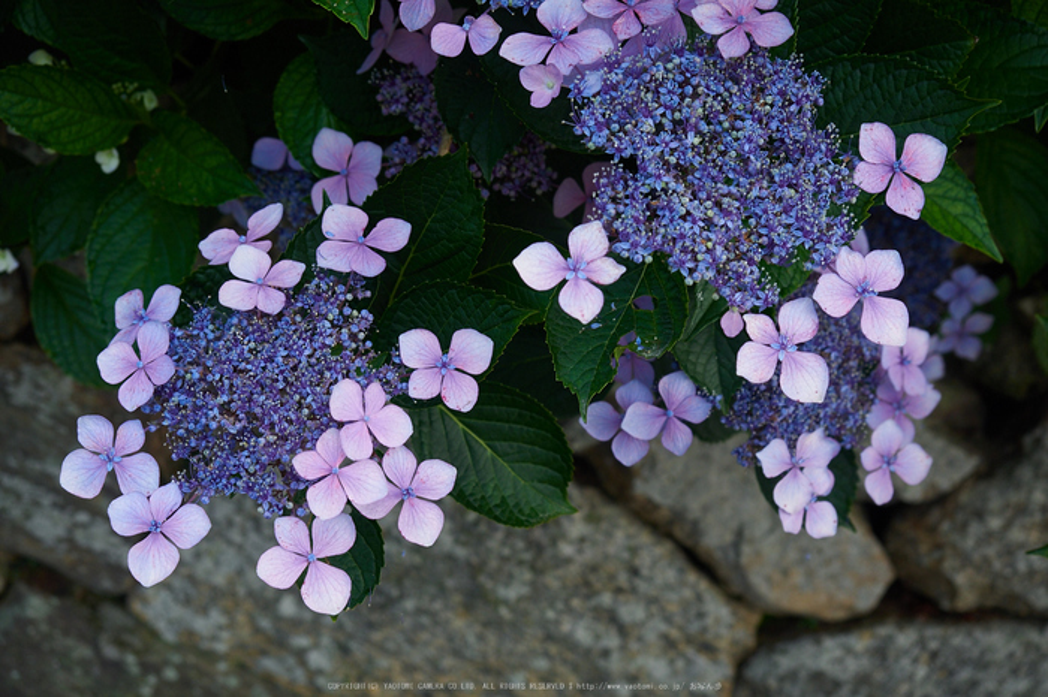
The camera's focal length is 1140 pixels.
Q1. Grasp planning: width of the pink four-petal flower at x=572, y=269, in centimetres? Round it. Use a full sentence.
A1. In reality, the pink four-petal flower at x=572, y=269 is 3 cm wide.

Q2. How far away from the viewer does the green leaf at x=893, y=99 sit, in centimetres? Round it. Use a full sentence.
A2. Along the camera's viewing axis, the green leaf at x=893, y=99 is 38 cm out.

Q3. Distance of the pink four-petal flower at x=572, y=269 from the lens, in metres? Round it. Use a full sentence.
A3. Measured from the camera, the pink four-petal flower at x=572, y=269 is 0.35 m away.

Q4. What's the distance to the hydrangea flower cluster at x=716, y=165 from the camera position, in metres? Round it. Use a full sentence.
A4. The hydrangea flower cluster at x=716, y=165 sits 0.35 m from the camera.

